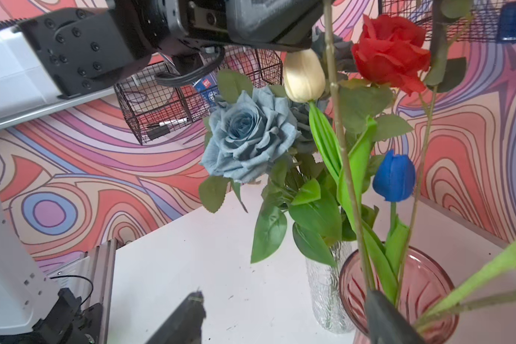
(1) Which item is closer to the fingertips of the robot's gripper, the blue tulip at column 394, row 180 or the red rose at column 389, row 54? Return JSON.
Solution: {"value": "blue tulip"}
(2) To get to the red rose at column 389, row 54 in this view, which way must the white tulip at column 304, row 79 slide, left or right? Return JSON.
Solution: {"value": "right"}
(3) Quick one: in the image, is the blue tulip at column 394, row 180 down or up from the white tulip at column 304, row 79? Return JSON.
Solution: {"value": "down"}
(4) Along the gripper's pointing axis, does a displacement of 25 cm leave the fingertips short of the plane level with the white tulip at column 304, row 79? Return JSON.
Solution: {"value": false}
